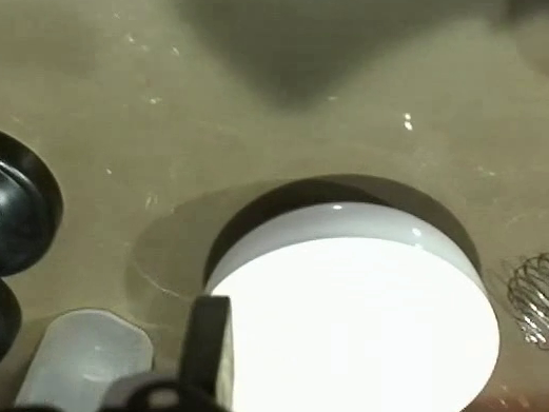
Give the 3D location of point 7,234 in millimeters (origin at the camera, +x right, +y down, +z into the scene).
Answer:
(-144, 16, 424)

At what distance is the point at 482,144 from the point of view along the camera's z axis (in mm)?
409

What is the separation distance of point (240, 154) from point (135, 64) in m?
0.072

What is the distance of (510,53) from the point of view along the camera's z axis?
37.8cm

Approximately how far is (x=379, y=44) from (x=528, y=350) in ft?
0.794

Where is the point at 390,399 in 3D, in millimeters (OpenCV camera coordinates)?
(65, 110, 429)

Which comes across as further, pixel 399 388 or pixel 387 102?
pixel 399 388

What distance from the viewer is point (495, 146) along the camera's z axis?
41.0 centimetres

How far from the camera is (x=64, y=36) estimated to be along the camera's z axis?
1.256 feet

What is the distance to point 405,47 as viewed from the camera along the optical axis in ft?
1.243

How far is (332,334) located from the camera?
0.401 m

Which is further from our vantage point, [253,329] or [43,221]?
[43,221]

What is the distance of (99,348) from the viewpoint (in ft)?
1.570

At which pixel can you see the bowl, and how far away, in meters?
(350, 333), 0.401 meters

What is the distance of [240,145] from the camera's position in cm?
41.5

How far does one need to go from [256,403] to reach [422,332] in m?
0.104

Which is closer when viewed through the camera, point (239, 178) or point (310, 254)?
point (310, 254)

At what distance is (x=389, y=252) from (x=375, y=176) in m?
0.068
